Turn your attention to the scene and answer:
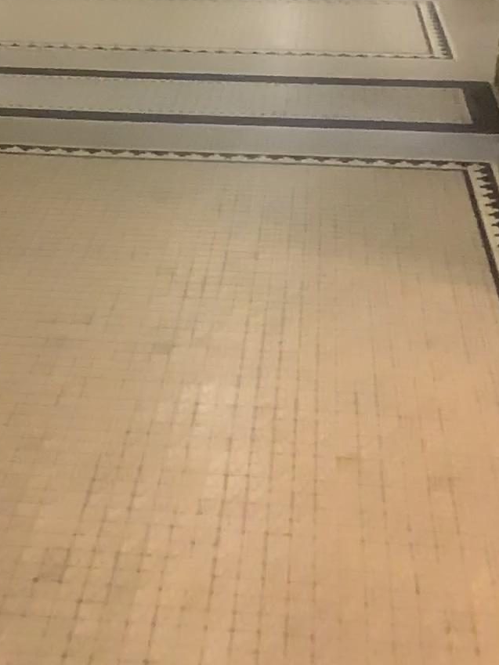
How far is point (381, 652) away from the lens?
2105 mm

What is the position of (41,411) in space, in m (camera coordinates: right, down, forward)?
(-0.45, 0.17, 2.73)

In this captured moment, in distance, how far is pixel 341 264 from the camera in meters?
3.46

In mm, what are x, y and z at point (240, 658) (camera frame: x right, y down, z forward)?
(-15, 515, 2082)

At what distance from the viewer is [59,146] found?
430 cm

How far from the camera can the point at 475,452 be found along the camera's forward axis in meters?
2.64

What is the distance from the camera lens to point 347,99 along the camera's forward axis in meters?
4.75

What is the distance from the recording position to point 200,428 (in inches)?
106

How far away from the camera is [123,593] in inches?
87.1

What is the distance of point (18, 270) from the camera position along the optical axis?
3.37 metres

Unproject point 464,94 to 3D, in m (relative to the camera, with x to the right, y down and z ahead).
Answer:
(0.84, -0.93, 4.84)

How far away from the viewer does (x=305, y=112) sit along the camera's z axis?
464cm
